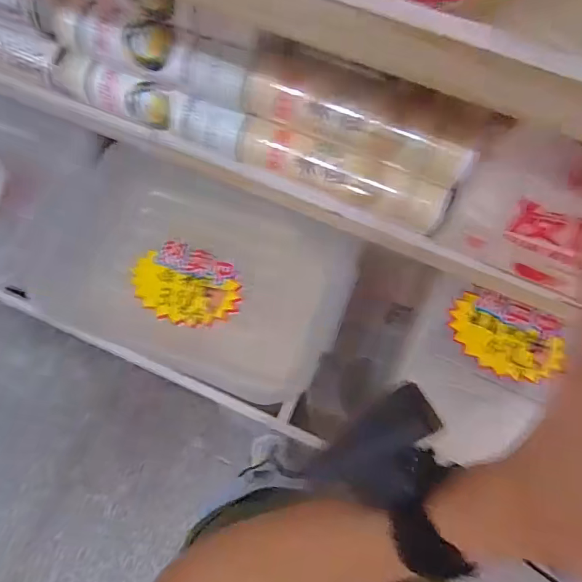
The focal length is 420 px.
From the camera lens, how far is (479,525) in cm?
18.7

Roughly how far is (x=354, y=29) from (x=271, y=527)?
0.34 m

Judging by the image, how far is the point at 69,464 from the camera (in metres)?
1.35

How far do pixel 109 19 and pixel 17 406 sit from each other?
4.988 feet

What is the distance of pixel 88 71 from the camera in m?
0.53

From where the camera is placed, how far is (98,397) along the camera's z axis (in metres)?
1.62

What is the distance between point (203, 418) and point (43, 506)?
543 millimetres

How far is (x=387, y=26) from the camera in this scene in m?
0.26

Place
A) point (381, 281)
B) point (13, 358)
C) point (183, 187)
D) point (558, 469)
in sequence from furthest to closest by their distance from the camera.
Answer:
point (13, 358) > point (381, 281) > point (183, 187) > point (558, 469)

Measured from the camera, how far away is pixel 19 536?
126.7cm

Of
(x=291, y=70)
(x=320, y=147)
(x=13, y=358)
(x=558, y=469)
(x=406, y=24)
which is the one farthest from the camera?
(x=13, y=358)

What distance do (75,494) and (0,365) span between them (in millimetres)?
656

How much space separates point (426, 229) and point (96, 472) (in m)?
1.32

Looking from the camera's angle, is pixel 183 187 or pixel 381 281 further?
pixel 381 281

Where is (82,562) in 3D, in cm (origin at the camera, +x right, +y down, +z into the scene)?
(-62.5, 81.1, 126.0)

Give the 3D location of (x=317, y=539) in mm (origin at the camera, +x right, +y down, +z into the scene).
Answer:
(19, 177, 300)

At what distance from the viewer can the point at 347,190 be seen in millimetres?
488

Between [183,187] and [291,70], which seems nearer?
[291,70]

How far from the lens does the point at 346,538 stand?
302 mm

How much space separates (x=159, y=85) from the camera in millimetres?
507

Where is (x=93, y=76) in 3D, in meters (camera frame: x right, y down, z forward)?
(-0.251, -0.272, 0.534)

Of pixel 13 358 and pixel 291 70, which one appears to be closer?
pixel 291 70

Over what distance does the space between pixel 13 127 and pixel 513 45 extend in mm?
785
